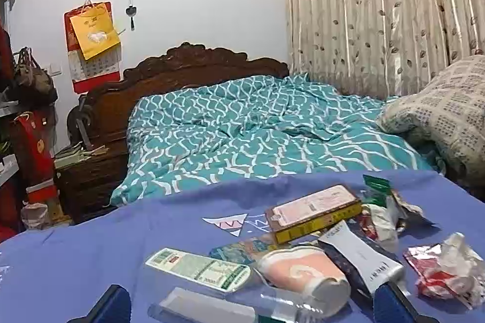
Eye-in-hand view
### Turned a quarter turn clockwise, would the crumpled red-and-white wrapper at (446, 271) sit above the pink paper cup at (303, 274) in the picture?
No

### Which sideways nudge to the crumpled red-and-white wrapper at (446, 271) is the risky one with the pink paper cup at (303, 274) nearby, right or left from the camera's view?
Left

